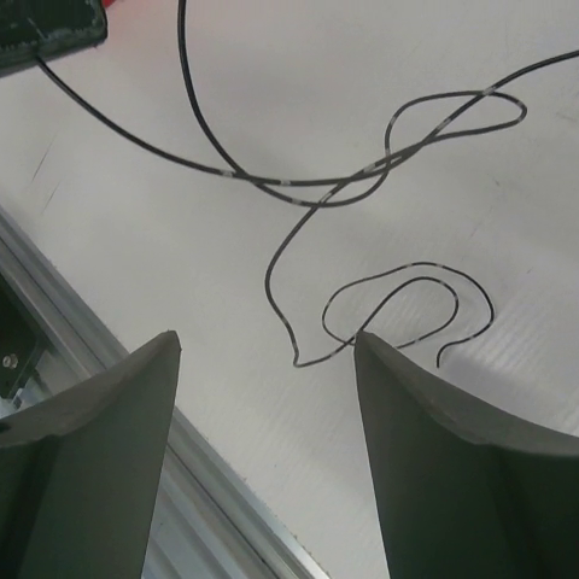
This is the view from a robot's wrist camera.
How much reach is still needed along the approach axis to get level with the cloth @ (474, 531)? I don't see the cloth anywhere in the frame.
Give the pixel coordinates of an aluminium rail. (63, 326)
